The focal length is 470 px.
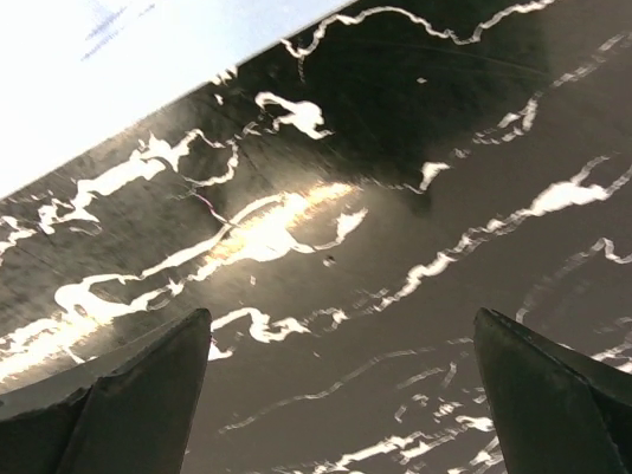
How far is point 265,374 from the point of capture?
0.208 meters

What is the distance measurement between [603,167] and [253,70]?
12.4 cm

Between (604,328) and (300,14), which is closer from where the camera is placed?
(300,14)

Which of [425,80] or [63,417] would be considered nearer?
[63,417]

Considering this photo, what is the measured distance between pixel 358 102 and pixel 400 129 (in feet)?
0.054

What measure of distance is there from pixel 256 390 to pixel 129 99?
0.447 ft

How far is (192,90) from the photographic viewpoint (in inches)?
5.50

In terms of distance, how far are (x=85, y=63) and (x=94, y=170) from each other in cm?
3.4

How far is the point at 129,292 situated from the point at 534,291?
163mm

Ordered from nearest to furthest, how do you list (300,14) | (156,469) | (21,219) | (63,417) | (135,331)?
1. (63,417)
2. (156,469)
3. (300,14)
4. (21,219)
5. (135,331)

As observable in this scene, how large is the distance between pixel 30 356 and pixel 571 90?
0.227 m

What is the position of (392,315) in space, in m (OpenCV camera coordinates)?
(0.032, 0.033, 0.192)

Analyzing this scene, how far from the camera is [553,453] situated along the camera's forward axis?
0.291 feet

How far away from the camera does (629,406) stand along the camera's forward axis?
0.219 feet

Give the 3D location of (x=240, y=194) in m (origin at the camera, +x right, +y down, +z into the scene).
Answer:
(-0.025, -0.014, 0.159)

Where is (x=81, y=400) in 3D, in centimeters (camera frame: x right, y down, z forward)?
(-4.0, 2.8, 8.0)

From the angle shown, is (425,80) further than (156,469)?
Yes

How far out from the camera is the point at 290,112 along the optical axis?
0.473 ft

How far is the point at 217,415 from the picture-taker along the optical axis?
8.77 inches

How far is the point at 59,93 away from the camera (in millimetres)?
137

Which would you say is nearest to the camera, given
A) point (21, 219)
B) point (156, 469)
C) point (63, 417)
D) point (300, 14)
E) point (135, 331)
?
point (63, 417)

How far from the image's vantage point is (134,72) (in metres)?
0.135

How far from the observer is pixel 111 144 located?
0.484 feet
